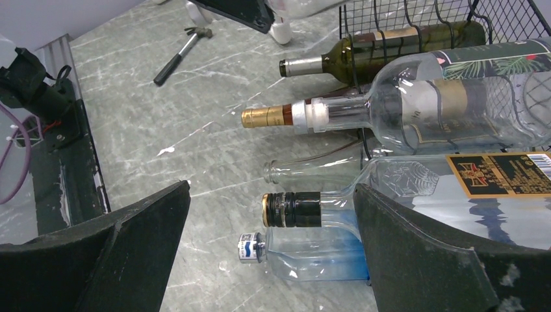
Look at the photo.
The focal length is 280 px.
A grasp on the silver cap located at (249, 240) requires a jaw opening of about 2.3 cm.
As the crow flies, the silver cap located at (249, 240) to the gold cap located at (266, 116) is 17.6 cm.
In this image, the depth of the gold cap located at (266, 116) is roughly 40.6 cm.
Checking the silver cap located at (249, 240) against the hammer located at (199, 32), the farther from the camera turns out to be the hammer.
